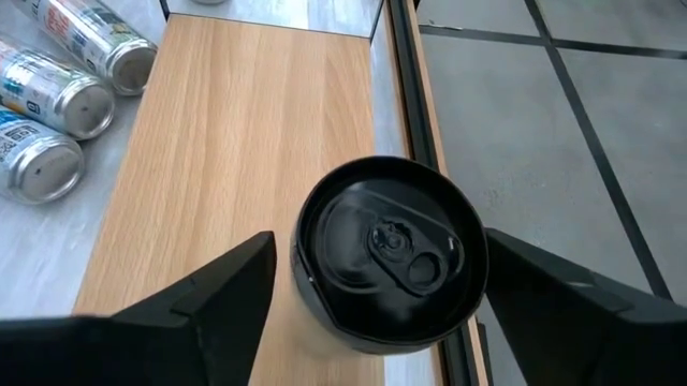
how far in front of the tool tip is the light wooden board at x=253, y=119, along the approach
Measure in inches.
7.9 inches
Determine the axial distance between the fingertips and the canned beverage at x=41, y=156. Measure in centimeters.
14.4 centimeters
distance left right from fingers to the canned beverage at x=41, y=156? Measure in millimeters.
226 millimeters left
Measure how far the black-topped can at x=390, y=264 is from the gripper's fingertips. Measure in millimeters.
19 millimeters
